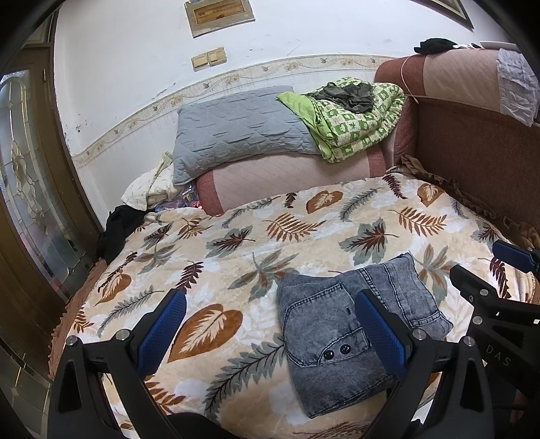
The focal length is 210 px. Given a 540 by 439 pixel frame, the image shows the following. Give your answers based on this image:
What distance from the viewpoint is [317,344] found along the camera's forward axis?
253mm

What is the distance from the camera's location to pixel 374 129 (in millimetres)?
646

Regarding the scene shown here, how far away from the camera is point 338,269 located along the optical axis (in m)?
0.42

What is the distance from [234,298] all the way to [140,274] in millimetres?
357

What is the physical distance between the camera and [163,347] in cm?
7.5

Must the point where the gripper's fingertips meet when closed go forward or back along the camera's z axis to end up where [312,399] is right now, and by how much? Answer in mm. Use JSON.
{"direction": "forward", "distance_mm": 65}

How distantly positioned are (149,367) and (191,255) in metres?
0.56

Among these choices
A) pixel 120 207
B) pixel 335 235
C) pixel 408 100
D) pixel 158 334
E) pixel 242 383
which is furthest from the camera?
pixel 120 207

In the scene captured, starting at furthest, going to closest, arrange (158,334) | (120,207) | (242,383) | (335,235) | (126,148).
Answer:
(126,148) → (120,207) → (335,235) → (242,383) → (158,334)

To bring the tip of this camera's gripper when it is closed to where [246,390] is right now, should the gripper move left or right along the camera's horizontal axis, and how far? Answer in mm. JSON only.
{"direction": "left", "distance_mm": 34}

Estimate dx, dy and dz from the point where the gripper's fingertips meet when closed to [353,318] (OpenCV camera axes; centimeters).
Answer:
(11.9, 8.6, 12.7)

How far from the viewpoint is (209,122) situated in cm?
75.6

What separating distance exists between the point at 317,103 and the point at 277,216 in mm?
471

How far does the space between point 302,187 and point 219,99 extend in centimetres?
57.0

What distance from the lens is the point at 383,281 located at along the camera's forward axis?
29.4 cm

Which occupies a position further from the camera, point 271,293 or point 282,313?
point 271,293

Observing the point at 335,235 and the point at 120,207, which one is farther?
the point at 120,207

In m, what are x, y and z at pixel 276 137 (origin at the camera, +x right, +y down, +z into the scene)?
(0.025, -0.349, 0.706)

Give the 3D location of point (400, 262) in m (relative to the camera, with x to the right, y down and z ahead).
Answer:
(0.233, 0.053, 0.312)

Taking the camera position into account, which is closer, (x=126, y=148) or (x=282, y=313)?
(x=282, y=313)

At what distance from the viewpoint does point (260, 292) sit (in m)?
0.42

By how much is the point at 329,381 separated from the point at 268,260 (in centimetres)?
32.7

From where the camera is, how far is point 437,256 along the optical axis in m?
0.35

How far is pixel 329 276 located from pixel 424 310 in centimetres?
21.0

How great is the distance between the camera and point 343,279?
31.7 cm

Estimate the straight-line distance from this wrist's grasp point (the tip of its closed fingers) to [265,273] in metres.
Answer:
0.34

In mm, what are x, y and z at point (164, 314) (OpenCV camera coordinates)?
(-49, 39, 82)
